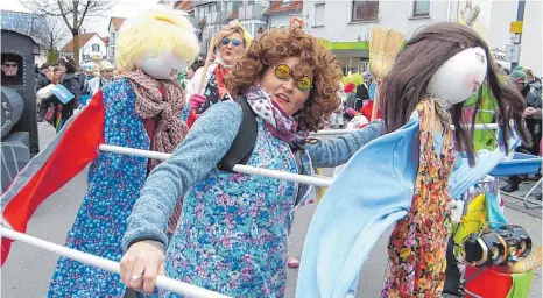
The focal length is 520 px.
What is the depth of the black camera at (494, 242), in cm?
270.5
